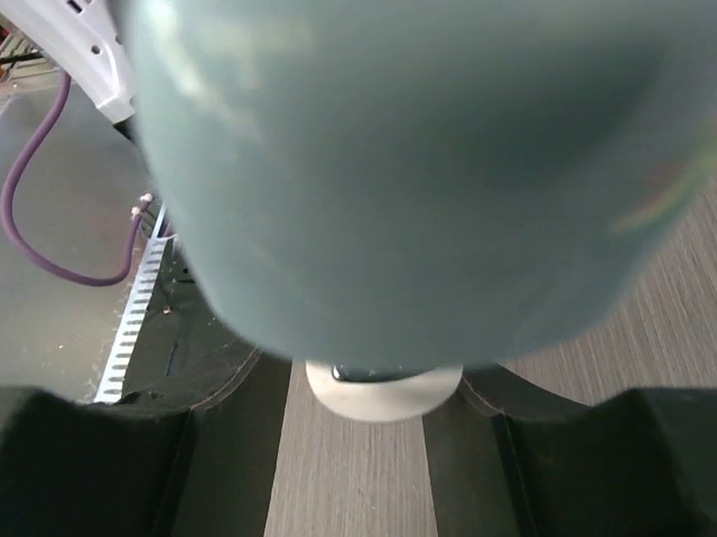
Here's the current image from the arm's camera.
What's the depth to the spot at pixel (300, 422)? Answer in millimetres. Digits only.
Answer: 336
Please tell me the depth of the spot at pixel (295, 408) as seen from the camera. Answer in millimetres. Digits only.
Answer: 343
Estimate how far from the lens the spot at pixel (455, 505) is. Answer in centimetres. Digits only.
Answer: 8.6
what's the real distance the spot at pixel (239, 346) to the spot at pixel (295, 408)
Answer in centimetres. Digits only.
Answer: 25.4
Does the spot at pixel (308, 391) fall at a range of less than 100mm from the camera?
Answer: No
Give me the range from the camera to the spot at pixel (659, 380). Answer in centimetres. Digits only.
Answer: 29.8
